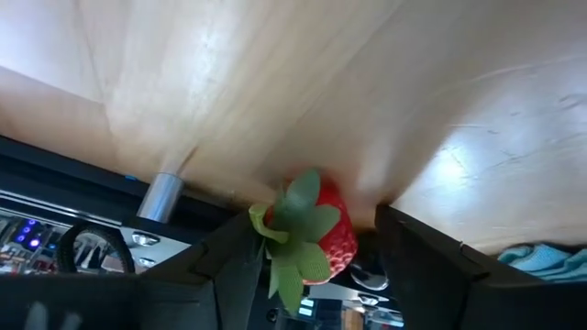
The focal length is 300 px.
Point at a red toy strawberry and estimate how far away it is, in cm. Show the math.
Location: (304, 225)
Opposite edges: (276, 200), (328, 280)
Span in the image = √((328 - 276)² + (280 - 200)²) = 95 px
Real span ≈ 3.0 cm
Depth = focal length · real span / span in the image = 300 · 3.0 / 95 = 9.5 cm
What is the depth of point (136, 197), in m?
0.134
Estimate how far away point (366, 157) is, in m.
0.085
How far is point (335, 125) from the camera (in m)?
0.075
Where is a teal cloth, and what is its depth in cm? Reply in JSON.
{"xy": [547, 262], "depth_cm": 11.4}
